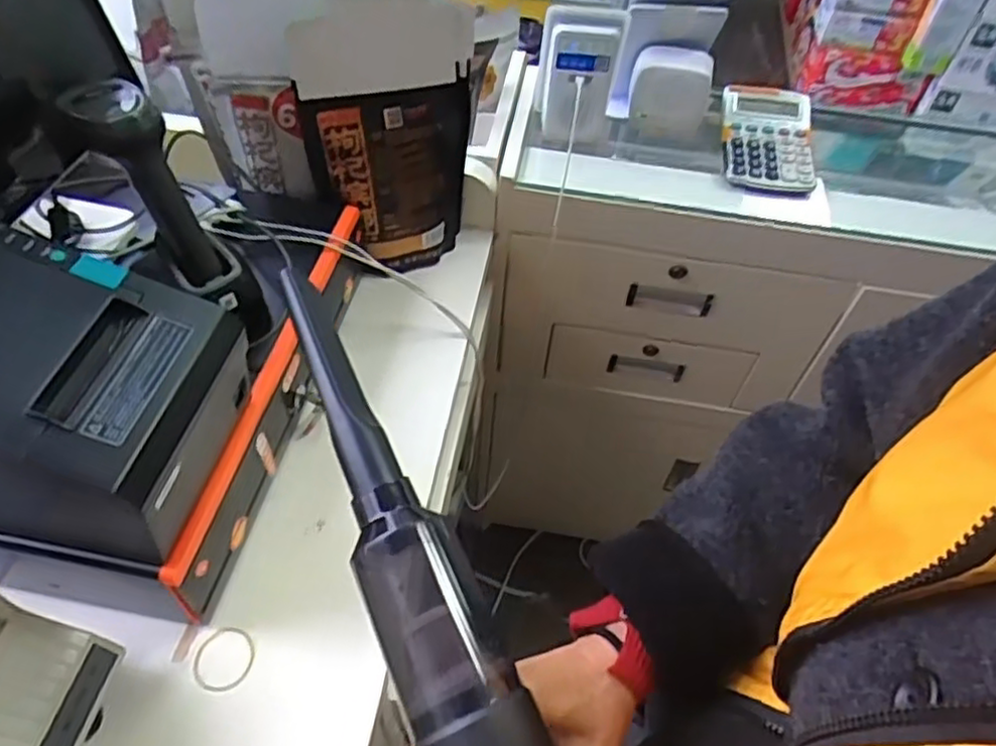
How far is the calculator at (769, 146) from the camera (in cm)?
83.7
